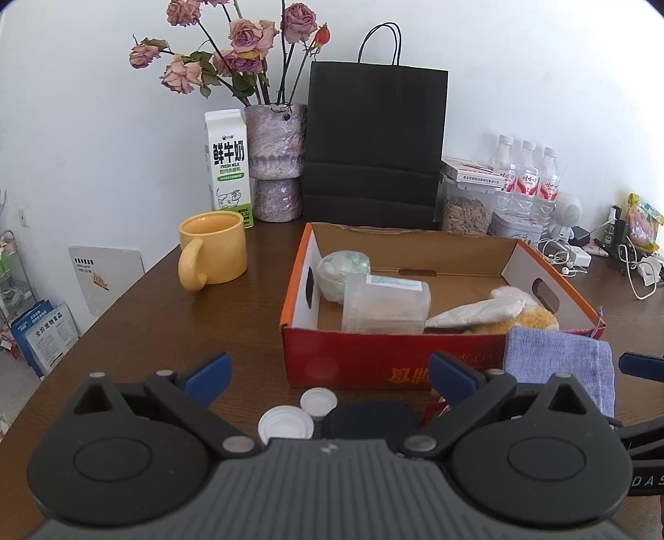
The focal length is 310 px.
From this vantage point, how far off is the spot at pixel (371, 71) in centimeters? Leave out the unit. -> 46.9
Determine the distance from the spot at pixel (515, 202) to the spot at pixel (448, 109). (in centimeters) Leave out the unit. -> 25.3
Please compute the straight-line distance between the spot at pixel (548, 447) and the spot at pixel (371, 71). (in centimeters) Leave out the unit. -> 58.9
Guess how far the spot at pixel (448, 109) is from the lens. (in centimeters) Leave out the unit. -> 56.2
